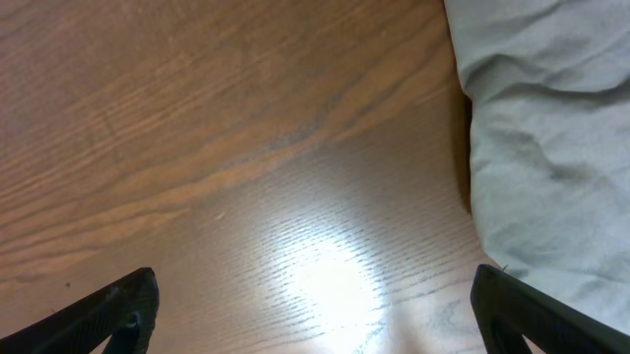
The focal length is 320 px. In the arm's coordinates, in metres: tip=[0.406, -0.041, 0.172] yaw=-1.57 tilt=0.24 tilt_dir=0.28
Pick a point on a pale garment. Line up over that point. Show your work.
Pale garment: pixel (556, 177)
Where the gripper would land: (327, 175)
Offset right in the picture ≈ 0.163 m
Offset up in the picture ≈ 0.009 m
Picture right, in the arm's axes = (cos(yaw), sin(yaw)) = (cos(-1.57), sin(-1.57)) = (0.001, -1.000)
Picture up, in the arm's axes = (-sin(yaw), cos(yaw)) = (1.000, 0.001)
Move = offset right × picture right + offset up × picture up = 0.163 × (0.001, -1.000) + 0.009 × (1.000, 0.001) = (0.009, -0.163) m
Goal = tip + move = (0.406, -0.041) + (0.009, -0.163) = (0.415, -0.204) m
Distance to move = √(0.009² + (-0.163)²) = 0.163 m
Lined up before the move (within 0.02 m)? 0.163 ≥ 0.02, so no
